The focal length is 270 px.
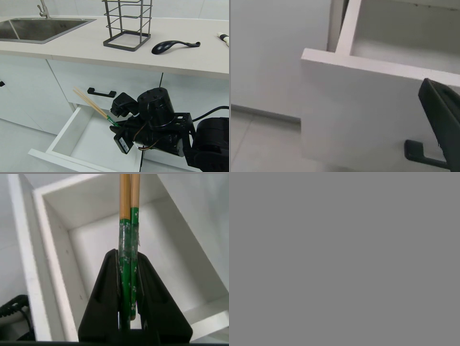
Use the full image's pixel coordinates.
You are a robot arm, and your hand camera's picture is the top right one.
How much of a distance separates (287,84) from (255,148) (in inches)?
9.20

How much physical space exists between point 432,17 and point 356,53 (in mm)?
221

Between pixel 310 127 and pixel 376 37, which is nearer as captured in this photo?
pixel 310 127

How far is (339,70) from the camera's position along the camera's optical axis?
259mm

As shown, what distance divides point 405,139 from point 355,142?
0.060m

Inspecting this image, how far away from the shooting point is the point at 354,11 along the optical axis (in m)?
0.332

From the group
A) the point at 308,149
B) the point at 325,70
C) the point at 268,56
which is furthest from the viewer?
the point at 268,56

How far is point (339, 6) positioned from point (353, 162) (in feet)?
0.799

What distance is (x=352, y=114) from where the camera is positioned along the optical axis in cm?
30.0

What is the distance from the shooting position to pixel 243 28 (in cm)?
47.4

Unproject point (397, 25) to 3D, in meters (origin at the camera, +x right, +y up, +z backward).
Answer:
(0.108, 0.127, -0.588)

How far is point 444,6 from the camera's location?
25.66 inches

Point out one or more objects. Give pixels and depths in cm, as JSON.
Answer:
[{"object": "open drawer", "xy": [410, 74], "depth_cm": 25.6}]

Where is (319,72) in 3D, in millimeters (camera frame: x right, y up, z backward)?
(-27, 13, -263)

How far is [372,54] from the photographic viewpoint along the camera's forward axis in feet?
1.701

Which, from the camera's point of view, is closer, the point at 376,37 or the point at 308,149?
the point at 308,149

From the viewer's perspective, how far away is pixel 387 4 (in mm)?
641

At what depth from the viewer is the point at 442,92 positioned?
12.4 centimetres
